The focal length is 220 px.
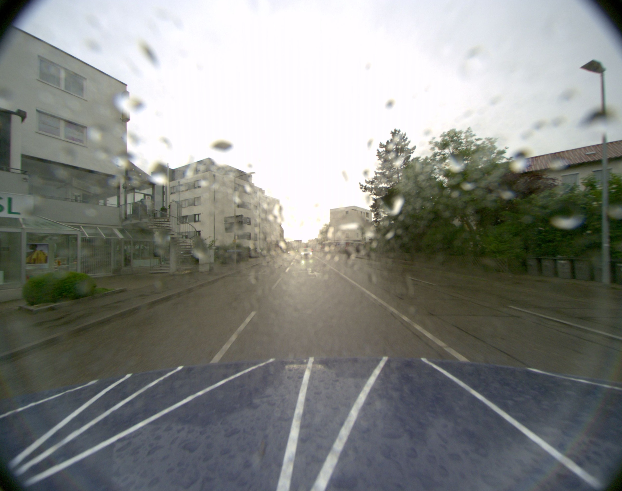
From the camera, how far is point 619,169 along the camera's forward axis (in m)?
19.1

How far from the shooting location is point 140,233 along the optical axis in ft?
50.6

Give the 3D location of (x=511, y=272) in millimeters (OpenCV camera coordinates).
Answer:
(10454, 1286, 11487)

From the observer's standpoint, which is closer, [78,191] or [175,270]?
[175,270]

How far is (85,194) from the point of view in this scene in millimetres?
15713

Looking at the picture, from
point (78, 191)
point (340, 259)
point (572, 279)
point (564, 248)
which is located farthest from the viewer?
point (340, 259)

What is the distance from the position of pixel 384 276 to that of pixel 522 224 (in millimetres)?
8324

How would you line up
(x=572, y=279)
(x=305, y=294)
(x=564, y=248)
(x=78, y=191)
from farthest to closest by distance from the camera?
(x=78, y=191) > (x=564, y=248) > (x=572, y=279) > (x=305, y=294)

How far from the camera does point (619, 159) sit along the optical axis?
19033mm

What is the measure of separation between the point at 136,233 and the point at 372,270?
1667cm

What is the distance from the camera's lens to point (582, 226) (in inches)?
378

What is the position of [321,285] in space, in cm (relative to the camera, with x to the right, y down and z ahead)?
(38, 158, 931)

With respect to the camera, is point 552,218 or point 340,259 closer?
point 552,218

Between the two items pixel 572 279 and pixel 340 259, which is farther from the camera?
pixel 340 259

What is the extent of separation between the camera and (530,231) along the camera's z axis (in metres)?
11.8

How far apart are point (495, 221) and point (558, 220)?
27.4 ft

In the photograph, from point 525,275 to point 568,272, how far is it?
1664 mm

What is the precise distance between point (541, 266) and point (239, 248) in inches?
933

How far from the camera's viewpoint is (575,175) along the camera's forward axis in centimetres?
2086

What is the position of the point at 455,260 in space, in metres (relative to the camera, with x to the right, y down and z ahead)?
(10.16, 0.91, 15.45)

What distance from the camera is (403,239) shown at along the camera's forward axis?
2546cm

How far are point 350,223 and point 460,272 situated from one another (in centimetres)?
6672

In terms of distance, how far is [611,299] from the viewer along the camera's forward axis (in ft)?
22.7
